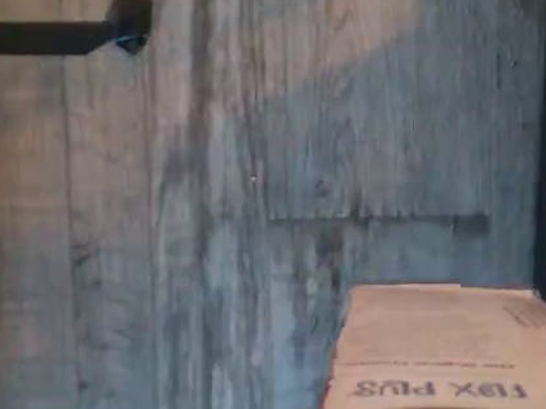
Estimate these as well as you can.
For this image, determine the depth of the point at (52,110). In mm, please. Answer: ~469 mm
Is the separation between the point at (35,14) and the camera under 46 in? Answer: yes
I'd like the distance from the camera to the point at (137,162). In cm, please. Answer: ~46.7 cm
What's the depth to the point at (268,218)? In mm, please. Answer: ~462 mm
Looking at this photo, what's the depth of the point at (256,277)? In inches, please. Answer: ~18.2 in
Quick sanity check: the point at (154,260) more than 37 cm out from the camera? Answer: yes
